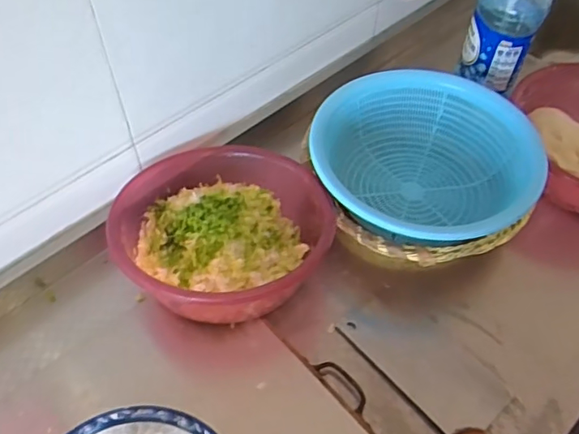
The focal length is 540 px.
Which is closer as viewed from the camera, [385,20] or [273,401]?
[273,401]

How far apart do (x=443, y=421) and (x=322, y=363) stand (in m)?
0.138

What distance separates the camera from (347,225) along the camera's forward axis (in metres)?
0.634

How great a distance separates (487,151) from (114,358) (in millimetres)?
544

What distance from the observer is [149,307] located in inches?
25.51

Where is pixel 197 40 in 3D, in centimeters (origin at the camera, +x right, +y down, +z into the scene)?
(-11.3, -21.6, 66.9)

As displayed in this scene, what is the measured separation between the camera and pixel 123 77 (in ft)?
1.926

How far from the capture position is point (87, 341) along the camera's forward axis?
2.036ft

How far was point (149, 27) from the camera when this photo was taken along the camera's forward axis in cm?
59.5

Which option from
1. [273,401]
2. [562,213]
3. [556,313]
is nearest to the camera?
[273,401]

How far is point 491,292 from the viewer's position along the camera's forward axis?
0.685 meters

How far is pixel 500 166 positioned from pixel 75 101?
0.533 metres

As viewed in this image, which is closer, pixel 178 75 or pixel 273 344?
pixel 273 344

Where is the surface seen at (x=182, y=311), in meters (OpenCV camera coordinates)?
(-0.114, 0.100, 0.577)

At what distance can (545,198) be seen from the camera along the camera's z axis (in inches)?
29.22

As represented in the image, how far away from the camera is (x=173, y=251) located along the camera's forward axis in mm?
609

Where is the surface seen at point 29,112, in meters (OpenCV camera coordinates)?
(-0.251, -0.101, 0.526)

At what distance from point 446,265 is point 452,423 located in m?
0.225

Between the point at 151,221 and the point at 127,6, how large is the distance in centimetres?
24.5

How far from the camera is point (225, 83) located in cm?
73.2

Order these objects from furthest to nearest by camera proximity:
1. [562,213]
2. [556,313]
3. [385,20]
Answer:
[385,20] > [562,213] > [556,313]

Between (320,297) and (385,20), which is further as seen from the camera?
(385,20)

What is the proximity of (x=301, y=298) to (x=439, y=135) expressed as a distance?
1.041 ft
